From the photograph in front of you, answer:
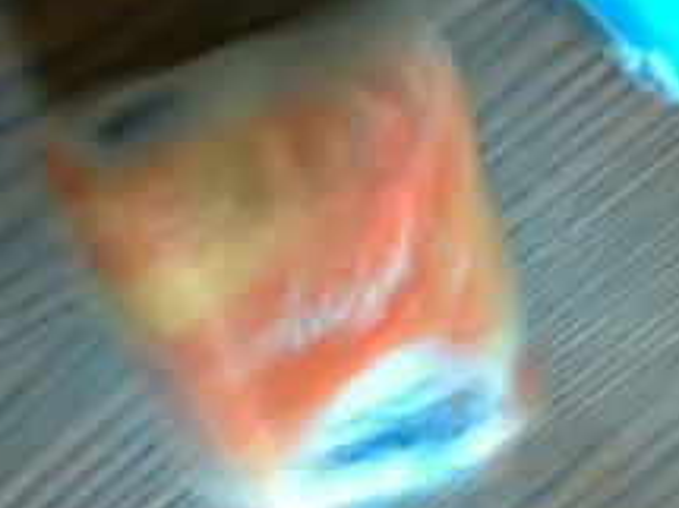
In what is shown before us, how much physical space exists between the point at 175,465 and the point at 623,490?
0.10 meters

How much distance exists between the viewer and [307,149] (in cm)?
11.6

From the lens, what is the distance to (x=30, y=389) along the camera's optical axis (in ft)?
0.56

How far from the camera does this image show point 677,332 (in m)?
0.20

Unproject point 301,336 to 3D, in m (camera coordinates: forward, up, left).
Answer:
(0.121, -0.010, 0.004)

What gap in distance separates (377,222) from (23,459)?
9.0 cm

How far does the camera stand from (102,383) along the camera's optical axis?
17.4cm

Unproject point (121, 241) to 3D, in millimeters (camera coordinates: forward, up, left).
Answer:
(118, 1, 24)

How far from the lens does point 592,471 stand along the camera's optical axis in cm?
21.3

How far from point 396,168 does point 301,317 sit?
2.0 cm

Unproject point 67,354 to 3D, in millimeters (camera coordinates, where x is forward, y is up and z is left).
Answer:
(170, -16, 43)

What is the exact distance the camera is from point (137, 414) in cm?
17.8

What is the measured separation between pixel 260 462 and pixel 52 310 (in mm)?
53

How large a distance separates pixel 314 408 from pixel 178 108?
0.04 meters

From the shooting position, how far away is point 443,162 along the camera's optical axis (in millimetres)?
122

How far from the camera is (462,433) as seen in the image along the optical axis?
5.39 inches

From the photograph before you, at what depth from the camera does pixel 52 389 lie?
0.17 meters
